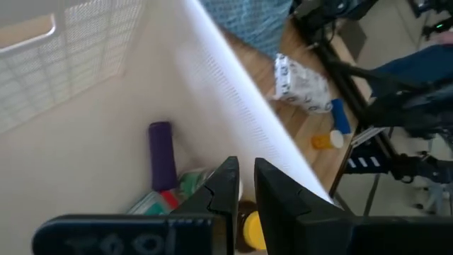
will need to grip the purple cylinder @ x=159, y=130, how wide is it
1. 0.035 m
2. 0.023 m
1
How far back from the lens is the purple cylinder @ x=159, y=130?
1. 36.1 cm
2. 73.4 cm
1
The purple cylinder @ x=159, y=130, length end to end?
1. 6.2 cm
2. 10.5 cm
2
